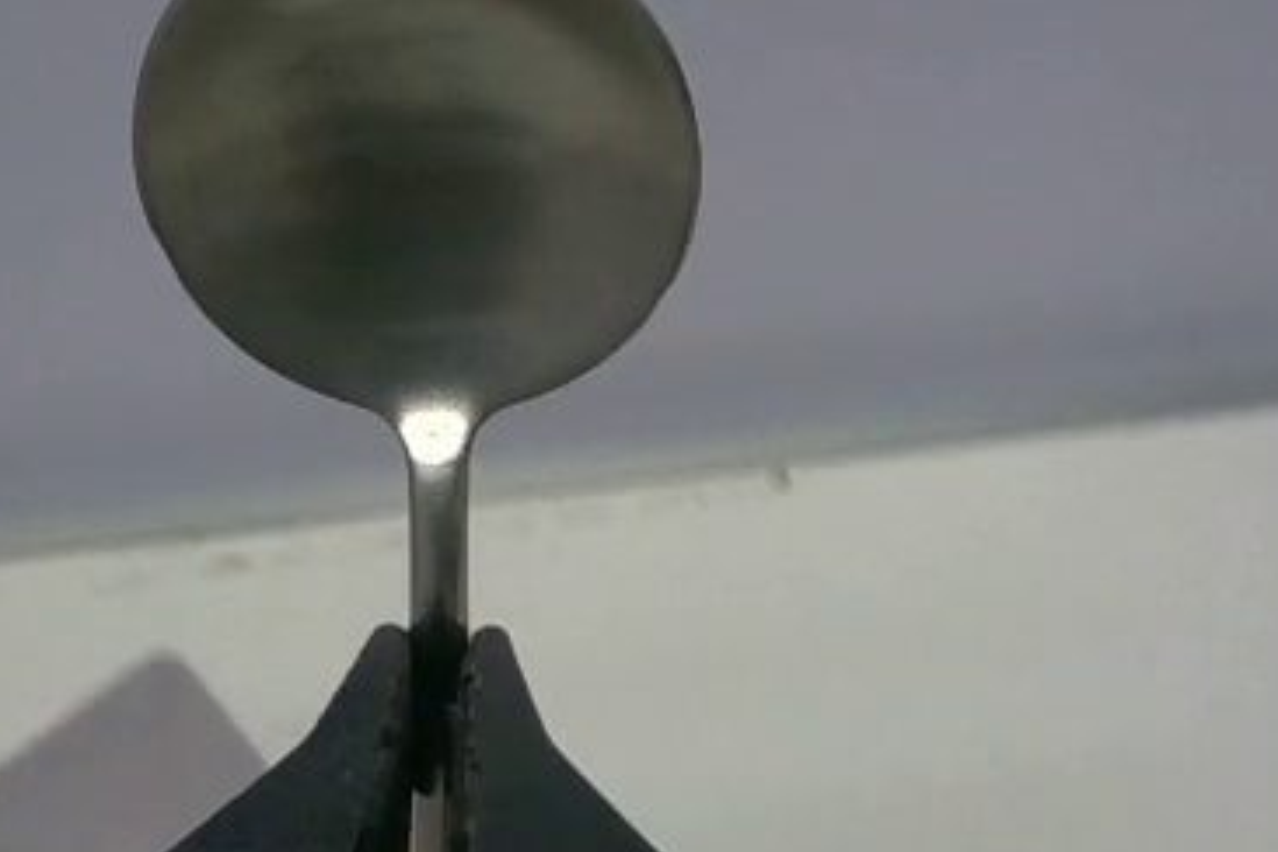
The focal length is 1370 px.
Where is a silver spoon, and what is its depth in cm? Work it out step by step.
Pixel: (420, 155)
Edges: (263, 363), (693, 109)
Span in the image = sqrt((693 - 263)^2 + (363 - 109)^2) = 499 px
Actual span ≈ 4.7 cm
Depth = focal length * actual span / span in the image = 1370 * 4.7 / 499 = 12.9 cm
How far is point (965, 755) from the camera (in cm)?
49.4
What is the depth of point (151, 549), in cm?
54.3
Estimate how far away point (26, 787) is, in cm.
34.5
